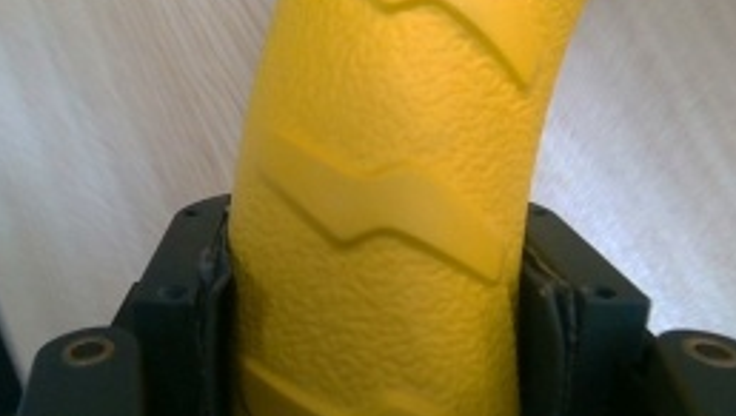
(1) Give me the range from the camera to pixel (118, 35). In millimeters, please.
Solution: around 141 millimeters
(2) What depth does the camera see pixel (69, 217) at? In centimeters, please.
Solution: around 13.8 centimeters
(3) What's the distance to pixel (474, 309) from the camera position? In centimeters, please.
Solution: around 7.2 centimeters
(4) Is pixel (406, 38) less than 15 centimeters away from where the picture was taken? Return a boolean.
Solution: true
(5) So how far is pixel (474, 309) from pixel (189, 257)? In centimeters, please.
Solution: around 3.6 centimeters
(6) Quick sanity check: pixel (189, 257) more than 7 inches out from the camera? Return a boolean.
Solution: false
